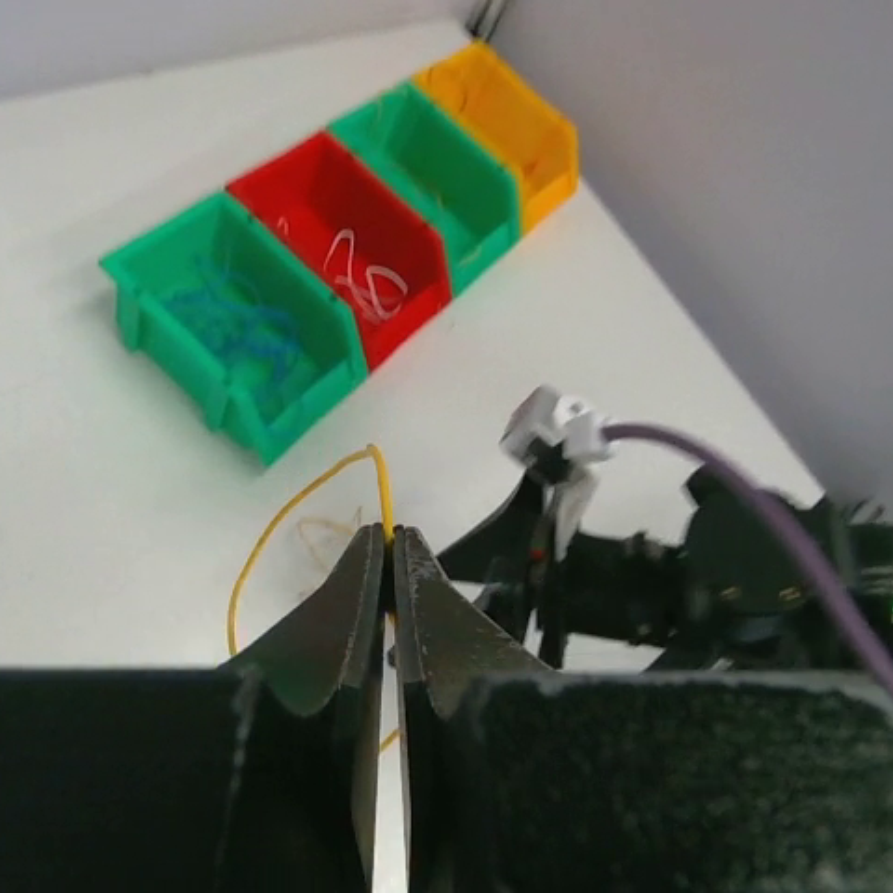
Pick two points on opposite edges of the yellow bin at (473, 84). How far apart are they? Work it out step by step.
Real size ≈ 18.7 cm
Edges: (455, 52), (564, 200)
Size in the image = √((564 − 455)² + (200 − 52)²) = 184 px
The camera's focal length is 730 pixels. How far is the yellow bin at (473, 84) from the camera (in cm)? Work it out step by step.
Depth = focal length × real size / size in the image = 730 × 18.7 / 184 = 74.2 cm
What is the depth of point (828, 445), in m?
0.810
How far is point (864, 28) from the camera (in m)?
0.624
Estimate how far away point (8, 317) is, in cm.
54.0
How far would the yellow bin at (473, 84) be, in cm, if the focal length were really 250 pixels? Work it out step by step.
Depth = focal length × real size / size in the image = 250 × 18.7 / 184 = 25.4 cm
